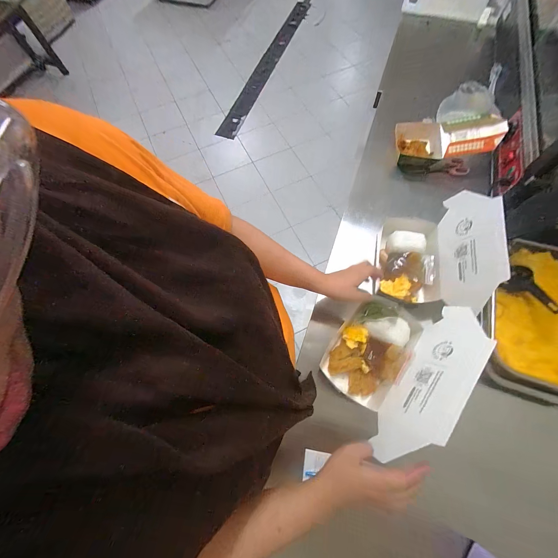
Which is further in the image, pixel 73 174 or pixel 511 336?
pixel 511 336

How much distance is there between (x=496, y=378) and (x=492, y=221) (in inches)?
11.54

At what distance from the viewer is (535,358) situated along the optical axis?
1.514 ft

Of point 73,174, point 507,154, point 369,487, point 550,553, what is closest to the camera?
point 73,174

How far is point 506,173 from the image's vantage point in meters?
0.623

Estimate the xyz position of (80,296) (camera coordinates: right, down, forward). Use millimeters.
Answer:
(-184, 17, 234)

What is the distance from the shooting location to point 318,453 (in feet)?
1.501

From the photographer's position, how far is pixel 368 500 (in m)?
0.316

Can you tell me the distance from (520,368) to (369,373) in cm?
26.5

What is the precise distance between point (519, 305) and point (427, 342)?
22.5 cm

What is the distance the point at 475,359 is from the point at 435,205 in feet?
1.734

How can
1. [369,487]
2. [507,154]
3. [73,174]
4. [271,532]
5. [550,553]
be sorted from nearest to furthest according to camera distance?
[73,174]
[271,532]
[369,487]
[550,553]
[507,154]

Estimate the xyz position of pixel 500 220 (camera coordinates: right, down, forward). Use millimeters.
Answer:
(393, -104, 447)

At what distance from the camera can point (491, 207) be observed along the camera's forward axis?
1.529 ft

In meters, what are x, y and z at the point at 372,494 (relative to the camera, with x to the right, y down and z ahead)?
(0.118, 0.272, 0.318)

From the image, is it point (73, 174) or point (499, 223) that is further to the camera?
point (499, 223)

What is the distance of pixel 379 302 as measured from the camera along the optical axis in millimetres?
502

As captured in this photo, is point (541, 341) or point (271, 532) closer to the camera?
point (271, 532)

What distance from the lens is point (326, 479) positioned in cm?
32.7

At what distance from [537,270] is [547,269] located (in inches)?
0.75

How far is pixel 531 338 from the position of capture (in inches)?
18.57

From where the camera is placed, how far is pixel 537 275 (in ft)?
1.682

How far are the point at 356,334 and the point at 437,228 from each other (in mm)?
301
